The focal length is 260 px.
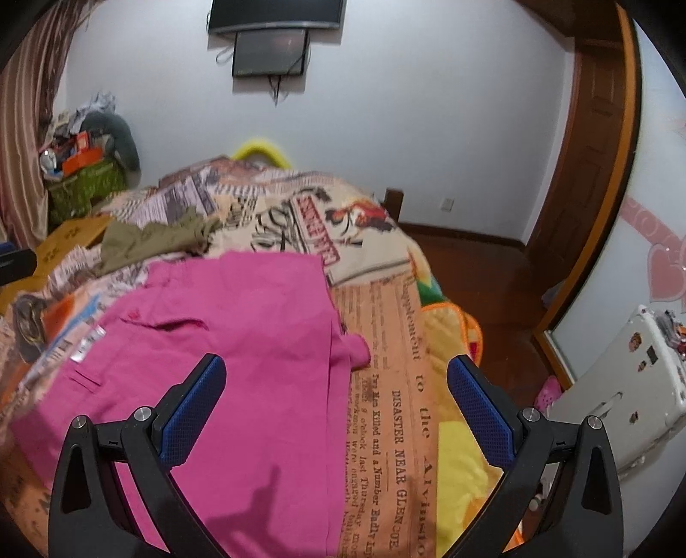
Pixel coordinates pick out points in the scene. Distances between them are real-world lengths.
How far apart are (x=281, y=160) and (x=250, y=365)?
1429mm

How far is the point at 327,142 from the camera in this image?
139.0 cm

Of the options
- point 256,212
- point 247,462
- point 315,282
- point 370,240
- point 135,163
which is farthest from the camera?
point 135,163

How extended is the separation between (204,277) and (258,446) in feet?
0.923

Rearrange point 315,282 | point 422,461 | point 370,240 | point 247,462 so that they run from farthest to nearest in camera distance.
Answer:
point 370,240, point 315,282, point 422,461, point 247,462

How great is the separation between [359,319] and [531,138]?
203.4 centimetres

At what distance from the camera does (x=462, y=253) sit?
5.599 feet

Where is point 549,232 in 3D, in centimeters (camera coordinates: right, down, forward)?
(164.3, -39.7, 151.7)

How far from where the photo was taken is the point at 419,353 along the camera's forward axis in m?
0.320

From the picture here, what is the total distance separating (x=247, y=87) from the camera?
1.128 meters

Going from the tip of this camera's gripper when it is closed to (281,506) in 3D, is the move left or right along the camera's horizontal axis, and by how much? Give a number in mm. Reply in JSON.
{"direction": "left", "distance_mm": 42}

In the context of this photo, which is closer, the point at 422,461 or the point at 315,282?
the point at 422,461

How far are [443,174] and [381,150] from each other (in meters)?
0.453

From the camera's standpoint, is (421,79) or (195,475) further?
(421,79)

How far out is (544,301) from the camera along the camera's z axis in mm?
1275

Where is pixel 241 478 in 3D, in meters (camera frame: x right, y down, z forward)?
(-0.073, 0.151, 0.157)

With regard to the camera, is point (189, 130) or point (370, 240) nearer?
point (370, 240)

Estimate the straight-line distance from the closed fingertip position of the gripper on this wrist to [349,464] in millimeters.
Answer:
146

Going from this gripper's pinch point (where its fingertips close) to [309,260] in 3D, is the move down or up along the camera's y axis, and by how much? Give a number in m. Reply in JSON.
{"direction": "up", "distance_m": 0.078}

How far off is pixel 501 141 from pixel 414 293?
1728 millimetres

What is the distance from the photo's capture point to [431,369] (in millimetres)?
305

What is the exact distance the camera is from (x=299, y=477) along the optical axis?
17.3cm

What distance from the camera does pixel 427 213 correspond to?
5.655 feet

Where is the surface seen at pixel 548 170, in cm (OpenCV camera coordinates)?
(168.8, -90.0, 143.9)

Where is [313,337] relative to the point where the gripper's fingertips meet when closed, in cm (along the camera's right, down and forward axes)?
(-2.4, 2.0, 15.1)

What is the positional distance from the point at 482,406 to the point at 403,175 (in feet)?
5.519

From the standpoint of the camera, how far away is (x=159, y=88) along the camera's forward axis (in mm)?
1007
